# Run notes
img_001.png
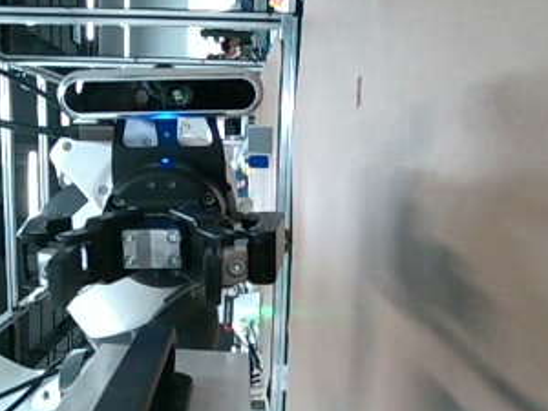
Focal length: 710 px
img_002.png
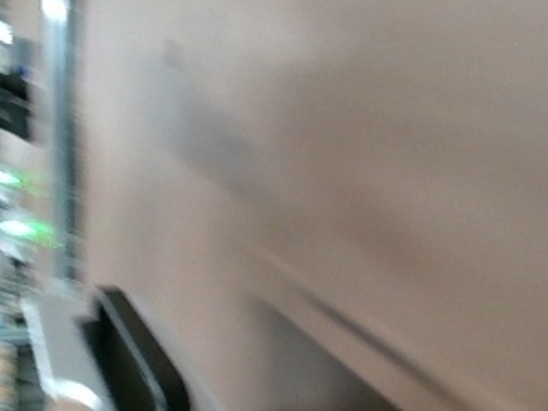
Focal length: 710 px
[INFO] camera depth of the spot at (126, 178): 1.114 m
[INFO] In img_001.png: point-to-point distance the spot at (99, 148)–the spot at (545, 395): 0.283 m
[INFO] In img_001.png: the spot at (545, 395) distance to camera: 0.262 m
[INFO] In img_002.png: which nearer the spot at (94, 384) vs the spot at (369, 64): the spot at (94, 384)
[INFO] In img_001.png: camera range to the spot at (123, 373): 0.219 m
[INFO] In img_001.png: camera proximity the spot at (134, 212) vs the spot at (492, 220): the spot at (492, 220)
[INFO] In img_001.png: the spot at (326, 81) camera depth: 0.942 m
